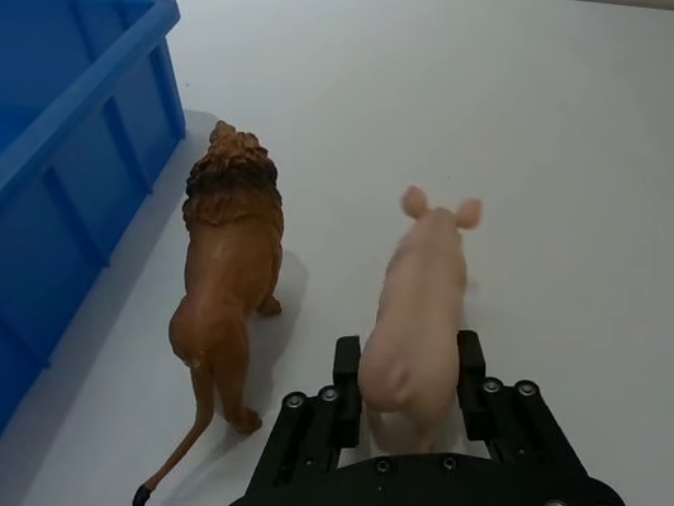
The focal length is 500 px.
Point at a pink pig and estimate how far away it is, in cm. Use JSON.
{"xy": [408, 369], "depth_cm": 14.6}
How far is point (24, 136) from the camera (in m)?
0.166
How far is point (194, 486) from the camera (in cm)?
15.9
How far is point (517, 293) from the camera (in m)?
0.226
